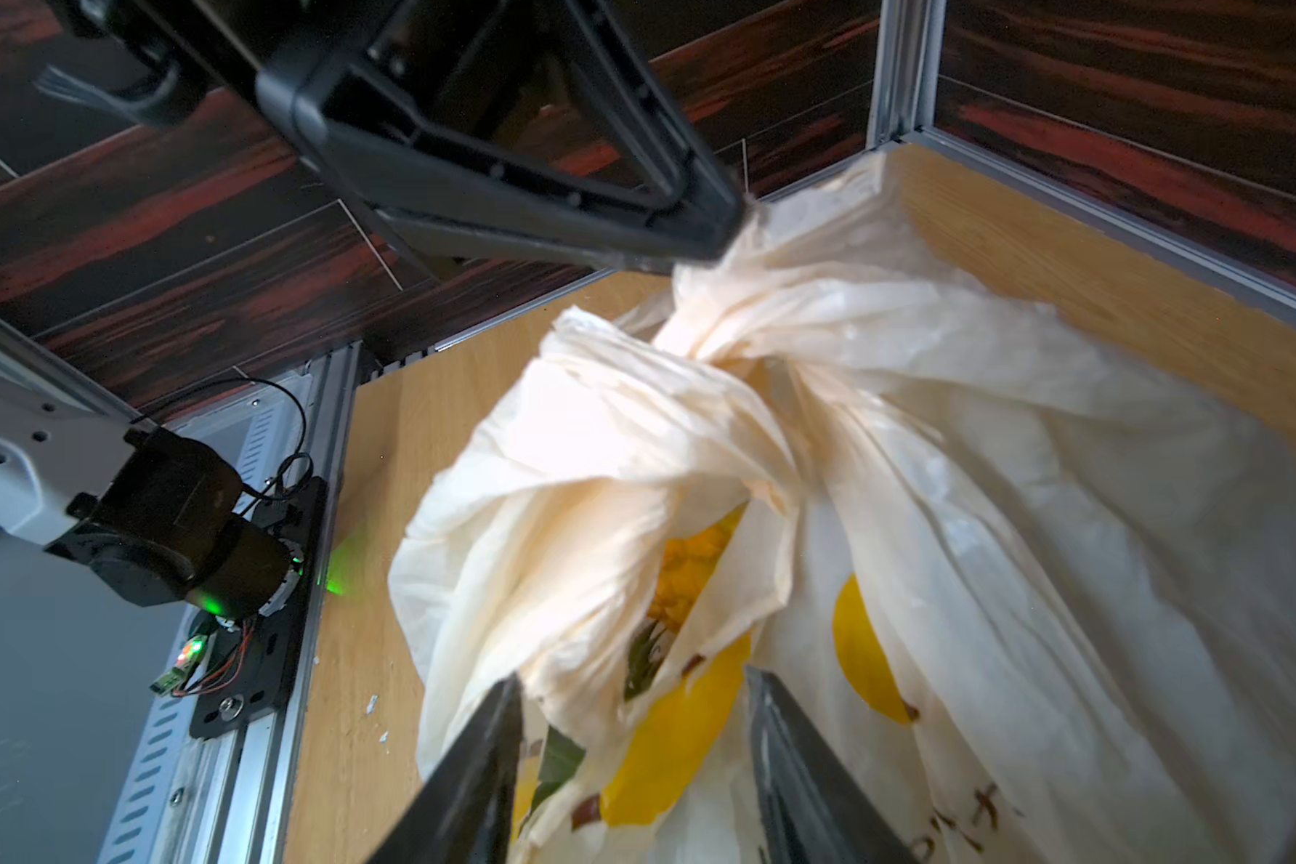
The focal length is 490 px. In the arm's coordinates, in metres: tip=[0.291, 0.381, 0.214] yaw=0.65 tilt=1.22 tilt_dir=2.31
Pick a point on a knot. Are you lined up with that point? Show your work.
Knot: at (715, 346)
Spot straight below the gripper: (725, 826)
Offset right in the image ~ 0.028 m (measured in the arm's xy plane; from this camera angle, the point appears left of the landing spot)
Offset up in the image ~ 0.043 m
Image right, in the arm's axes = (cos(yaw), sin(yaw)) = (cos(0.65), sin(0.65)) = (0.796, 0.605)
Image up, in the arm's axes = (-sin(yaw), cos(yaw)) = (-0.605, 0.796)
Move = offset right * image right + offset up * image up = 0.028 * (0.796, 0.605) + 0.043 * (-0.605, 0.796) = (-0.004, 0.051) m
Goal = tip + move = (0.291, 0.381) + (-0.004, 0.051) = (0.287, 0.432) m
Distance to move = sqrt((-0.004)**2 + 0.051**2) = 0.051 m
Lined up (within 0.02 m)? 0.051 >= 0.02, so no
